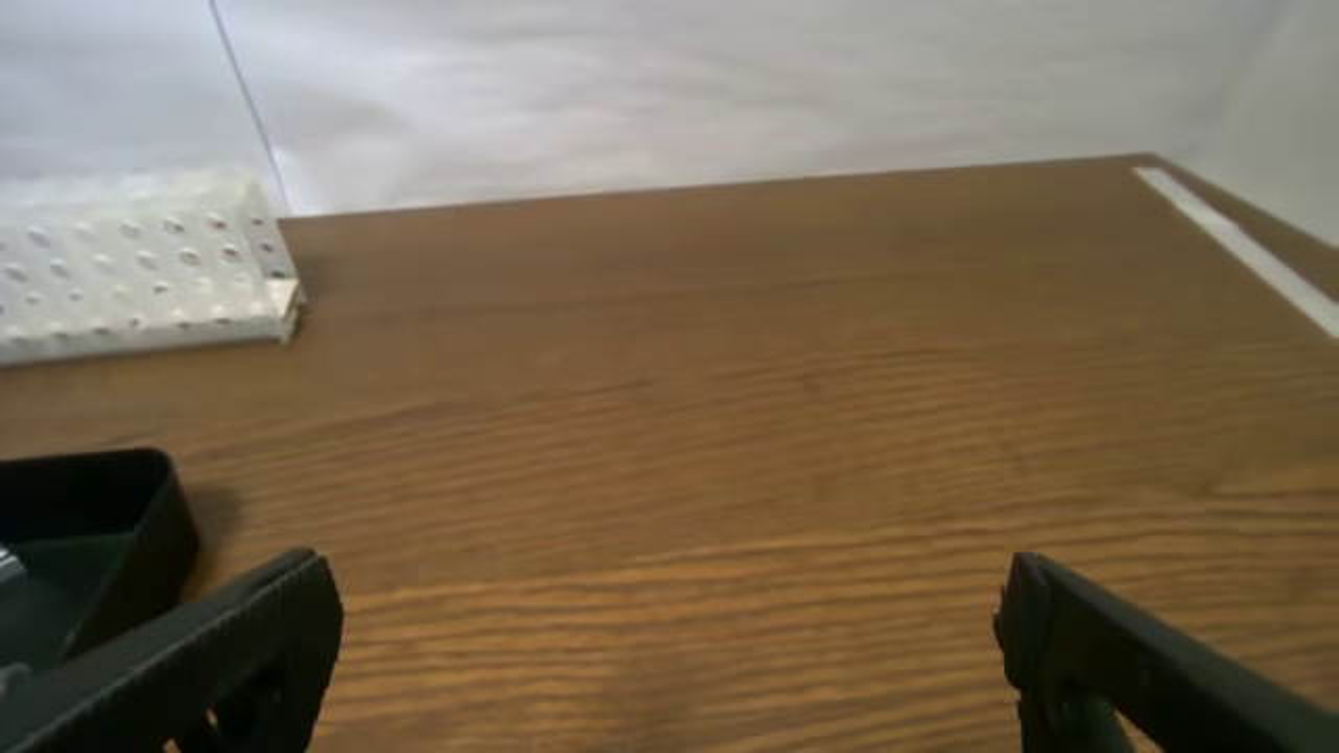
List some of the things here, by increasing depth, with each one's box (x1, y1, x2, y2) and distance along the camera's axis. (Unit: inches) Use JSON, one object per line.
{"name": "black plastic tray", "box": [0, 450, 199, 674], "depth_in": 11.7}
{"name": "white perforated rack", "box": [0, 167, 303, 366], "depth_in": 14.9}

